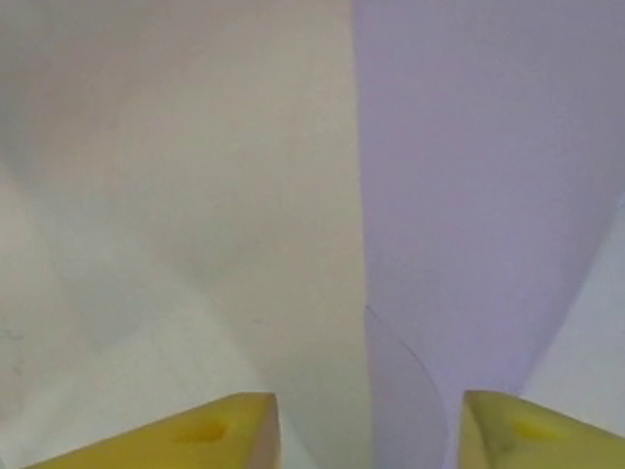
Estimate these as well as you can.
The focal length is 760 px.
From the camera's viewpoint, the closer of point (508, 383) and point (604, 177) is point (604, 177).
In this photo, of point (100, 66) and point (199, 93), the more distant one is point (100, 66).
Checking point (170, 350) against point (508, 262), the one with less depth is point (508, 262).
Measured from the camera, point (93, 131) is 29cm away.
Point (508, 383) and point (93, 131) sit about 18cm from each other.
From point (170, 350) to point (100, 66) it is 12cm.
